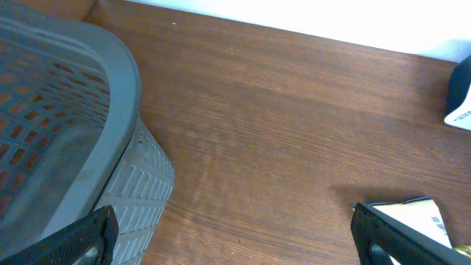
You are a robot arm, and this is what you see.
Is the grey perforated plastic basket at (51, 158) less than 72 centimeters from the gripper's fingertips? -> Yes.
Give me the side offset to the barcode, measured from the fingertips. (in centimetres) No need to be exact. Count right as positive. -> 30
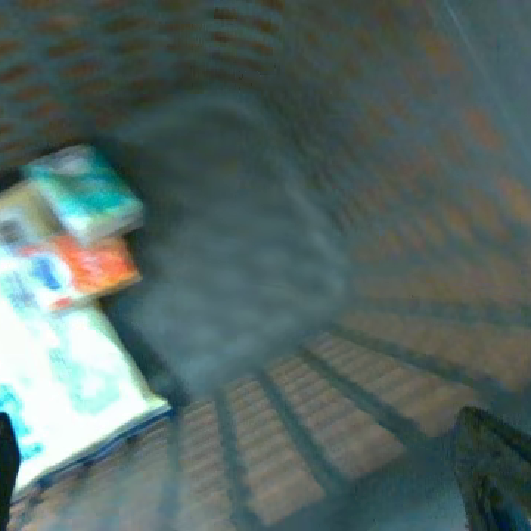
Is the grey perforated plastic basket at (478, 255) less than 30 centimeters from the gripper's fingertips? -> Yes.
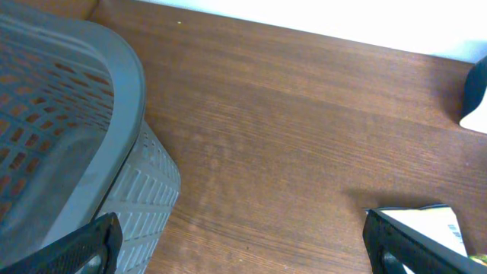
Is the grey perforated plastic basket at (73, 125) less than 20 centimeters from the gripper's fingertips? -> No.
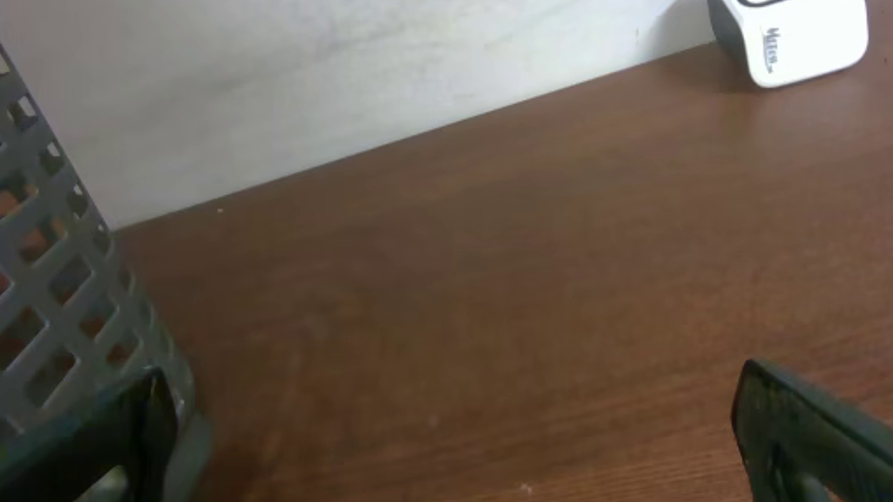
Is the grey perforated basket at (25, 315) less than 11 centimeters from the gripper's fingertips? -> No.
